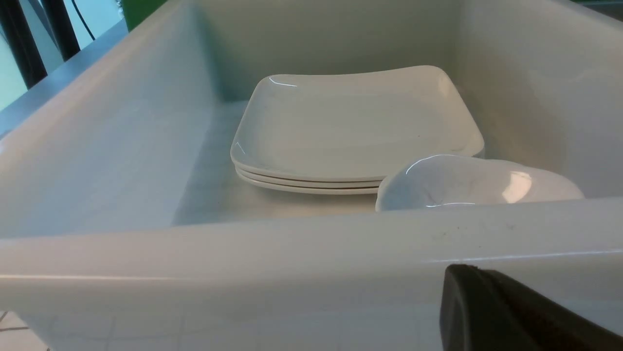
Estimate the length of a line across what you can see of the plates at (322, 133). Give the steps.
Actual size ≈ 24.1 cm
Edge pixels: (234, 139), (476, 124)
Size in the image = sqrt((476 - 234)^2 + (139 - 124)^2) = 242 px
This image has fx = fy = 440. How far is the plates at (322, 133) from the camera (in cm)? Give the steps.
Depth = focal length * actual size / size in the image = 440 * 24.1 / 242 = 43.8 cm
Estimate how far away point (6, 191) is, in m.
0.218
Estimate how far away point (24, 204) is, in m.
0.228
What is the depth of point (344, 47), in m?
0.584
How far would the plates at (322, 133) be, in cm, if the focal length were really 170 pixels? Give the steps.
Depth = focal length * actual size / size in the image = 170 * 24.1 / 242 = 16.9 cm
